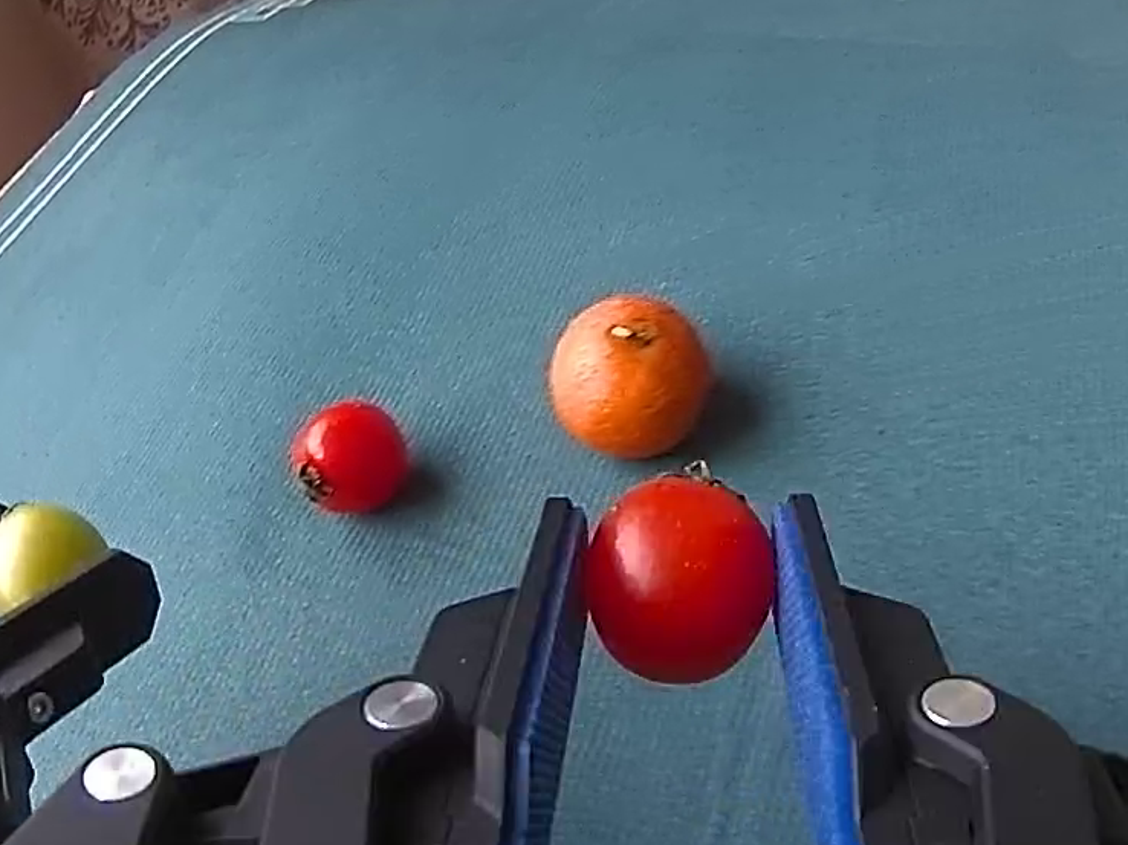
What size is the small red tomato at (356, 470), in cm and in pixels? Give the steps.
True span ≈ 2.9 cm
Edge pixels: (322, 410), (380, 511)
Span in the image = sqrt((380 - 322)^2 + (511 - 410)^2) = 116 px
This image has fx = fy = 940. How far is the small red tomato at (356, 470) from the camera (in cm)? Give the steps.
Depth = focal length * true span / span in the image = 940 * 2.9 / 116 = 23.5 cm
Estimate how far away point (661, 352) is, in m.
0.22
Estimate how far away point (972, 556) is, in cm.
19.6
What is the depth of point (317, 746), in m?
0.07
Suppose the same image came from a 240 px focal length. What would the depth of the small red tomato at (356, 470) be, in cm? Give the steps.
Depth = focal length * true span / span in the image = 240 * 2.9 / 116 = 6.0 cm
